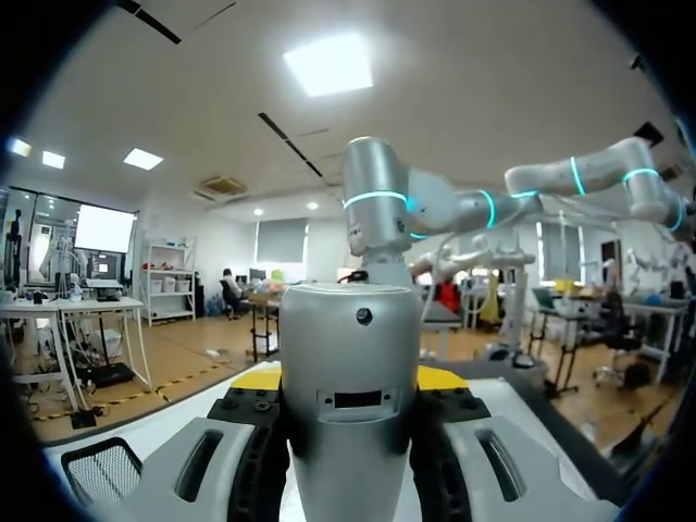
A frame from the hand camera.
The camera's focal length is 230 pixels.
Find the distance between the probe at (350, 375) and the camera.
It's about 6.5 centimeters away.
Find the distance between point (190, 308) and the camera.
It's about 395.9 centimeters away.
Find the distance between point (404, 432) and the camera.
It's about 7.0 centimeters away.
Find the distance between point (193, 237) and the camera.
It's about 414.3 centimeters away.
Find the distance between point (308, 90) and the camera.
It's about 152.4 centimeters away.
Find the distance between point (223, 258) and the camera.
It's about 490.4 centimeters away.
